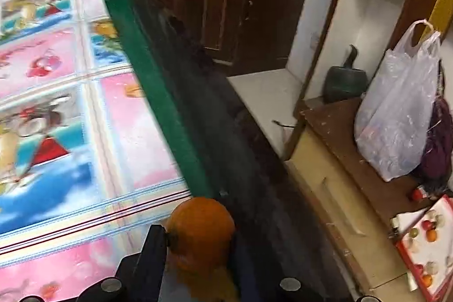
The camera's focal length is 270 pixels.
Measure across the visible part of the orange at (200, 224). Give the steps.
Actual size ≈ 3.5 cm
Opposite edges: (189, 271), (207, 198)
Apparent size = √((207 − 189)² + (271 − 198)²) = 75 px
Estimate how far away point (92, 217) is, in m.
0.15
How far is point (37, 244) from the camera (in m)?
0.14
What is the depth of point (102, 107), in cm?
20.6
